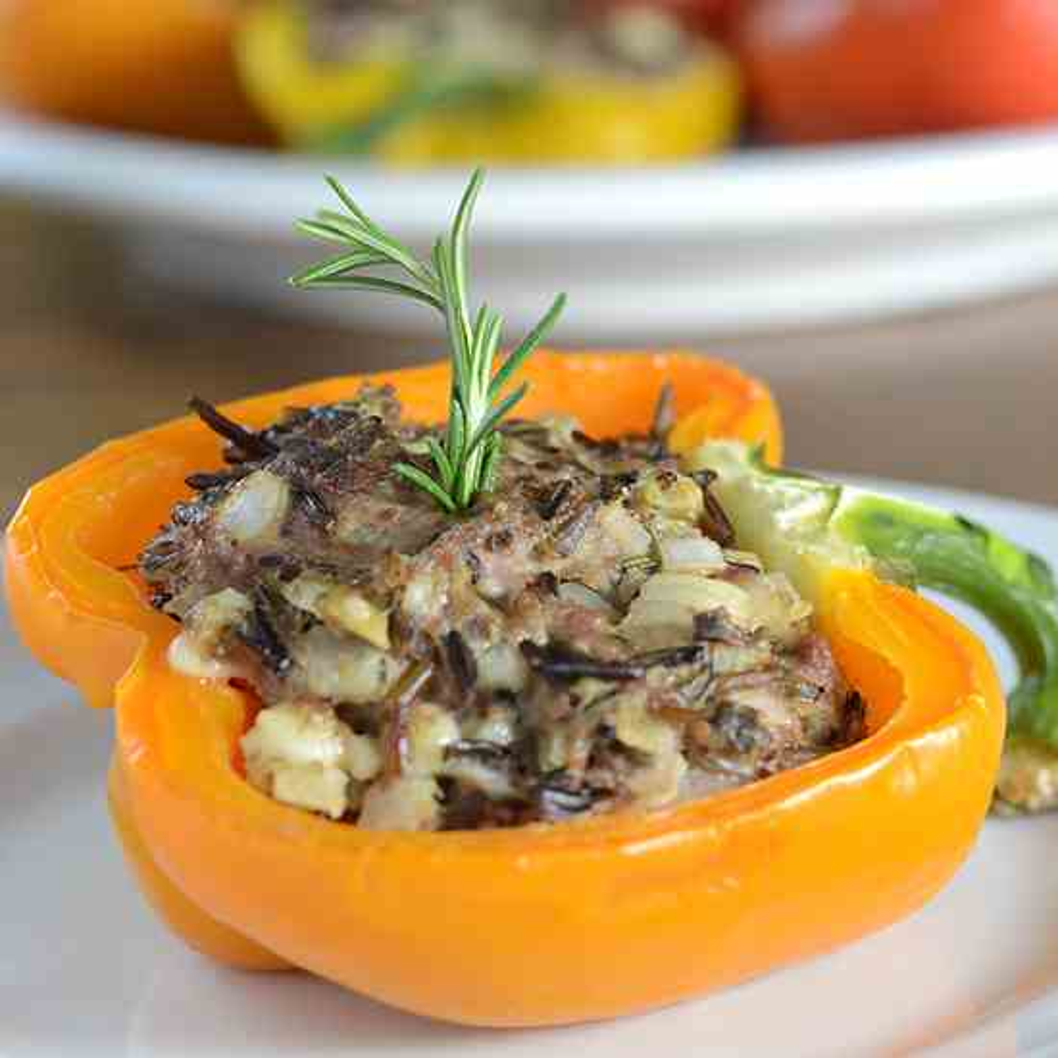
Distance, the ground meat filling @ <487, 624> to the green herb garnish @ <464, 335>?
Answer: approximately 3.5 cm
What distance is the green herb garnish @ <464, 335> from the camera at?
Answer: approximately 32.5 cm
Please report the distance between the lens and the surface at <389, 616>.
Answer: approximately 30.3 cm
Work out how far the diced onion piece @ <687, 601> is from the camera's viewpoint.
Answer: approximately 31.2 cm
What distance is the ground meat filling @ <487, 624> from the camera at?
Answer: approximately 30.5 cm
